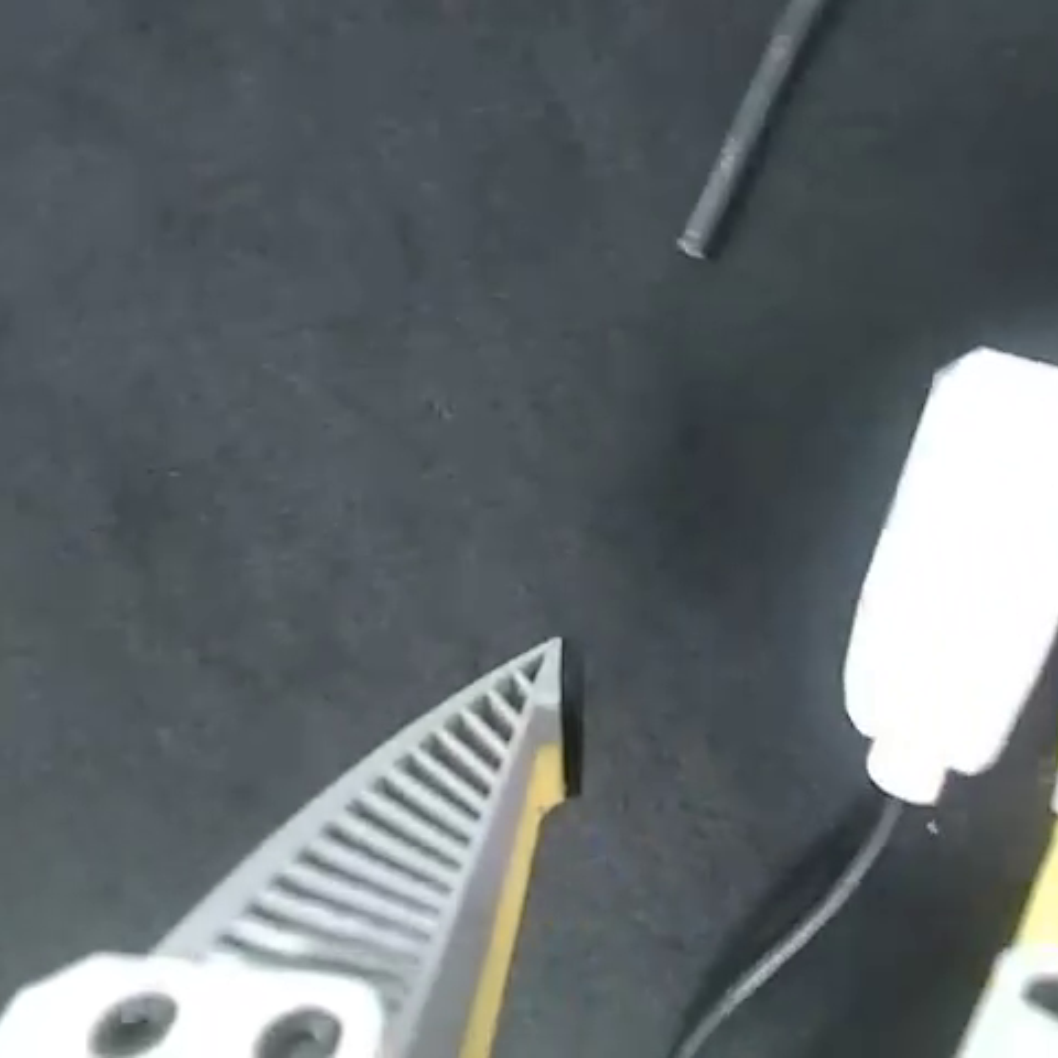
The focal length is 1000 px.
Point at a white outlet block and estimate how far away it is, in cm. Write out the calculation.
Location: (992, 538)
Edge pixels: (896, 796), (1047, 365)
Apparent size = √((1047 − 896)² + (796 − 365)²) = 457 px
Actual size ≈ 5.8 cm
Distance = focal length × actual size / apparent size = 1000 × 5.8 / 457 = 12.7 cm
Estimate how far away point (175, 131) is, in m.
0.157
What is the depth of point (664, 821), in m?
0.154
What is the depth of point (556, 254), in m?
0.151
